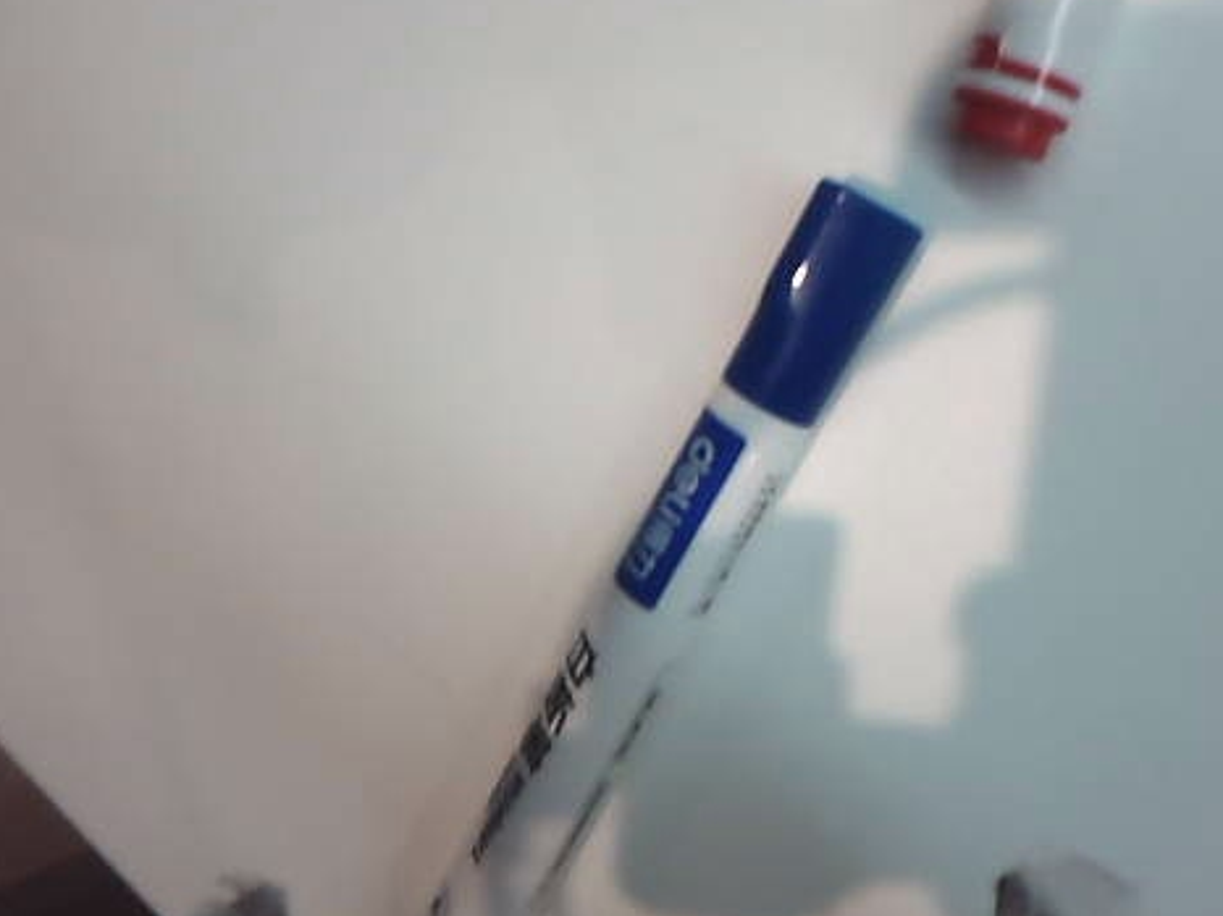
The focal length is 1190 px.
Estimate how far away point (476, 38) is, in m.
0.181
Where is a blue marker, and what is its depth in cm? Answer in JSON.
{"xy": [849, 255], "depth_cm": 15.7}
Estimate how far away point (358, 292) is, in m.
0.190
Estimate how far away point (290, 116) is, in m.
0.190
